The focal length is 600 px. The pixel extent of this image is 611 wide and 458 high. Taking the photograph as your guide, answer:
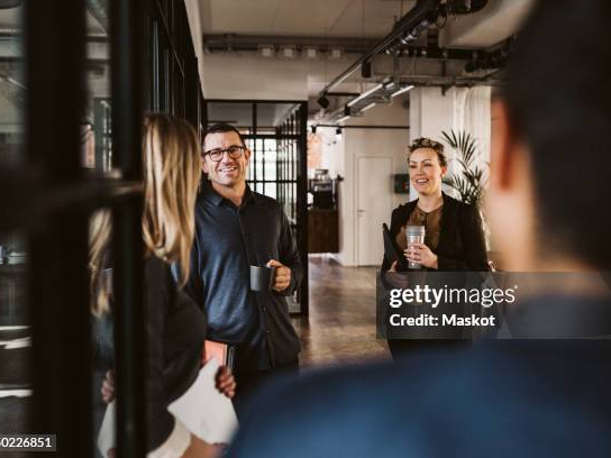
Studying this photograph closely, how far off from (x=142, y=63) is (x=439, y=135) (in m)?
8.78

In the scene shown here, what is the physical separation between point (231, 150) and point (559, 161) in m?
1.30

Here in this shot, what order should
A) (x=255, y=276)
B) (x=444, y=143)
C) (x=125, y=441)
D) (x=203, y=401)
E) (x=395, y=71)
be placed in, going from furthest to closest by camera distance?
(x=444, y=143)
(x=395, y=71)
(x=255, y=276)
(x=203, y=401)
(x=125, y=441)

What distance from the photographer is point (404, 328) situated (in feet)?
10.6

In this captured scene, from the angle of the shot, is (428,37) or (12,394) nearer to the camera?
(12,394)

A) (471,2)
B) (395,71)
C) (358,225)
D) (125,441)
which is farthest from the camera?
(358,225)

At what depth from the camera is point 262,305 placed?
6.49 feet

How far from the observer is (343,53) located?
808 cm

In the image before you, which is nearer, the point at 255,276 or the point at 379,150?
the point at 255,276

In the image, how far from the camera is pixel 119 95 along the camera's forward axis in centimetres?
62

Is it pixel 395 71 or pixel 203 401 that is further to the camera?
pixel 395 71

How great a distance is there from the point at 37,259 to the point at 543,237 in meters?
0.62

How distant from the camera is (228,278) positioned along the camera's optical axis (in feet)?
6.02

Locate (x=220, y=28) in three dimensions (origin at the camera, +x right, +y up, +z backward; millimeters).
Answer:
(-1075, 2545, -7634)

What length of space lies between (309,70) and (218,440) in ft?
24.9

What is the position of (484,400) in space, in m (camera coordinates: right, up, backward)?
(0.22, -0.21, -0.72)

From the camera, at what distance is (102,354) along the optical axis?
2.67ft

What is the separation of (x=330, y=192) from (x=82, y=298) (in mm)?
13384

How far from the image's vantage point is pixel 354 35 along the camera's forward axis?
7.97 meters

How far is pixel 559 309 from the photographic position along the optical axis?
2.54 ft

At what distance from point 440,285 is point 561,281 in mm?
2339

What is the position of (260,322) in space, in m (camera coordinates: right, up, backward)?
(-0.15, -0.31, -1.98)

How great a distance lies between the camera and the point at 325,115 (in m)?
11.2
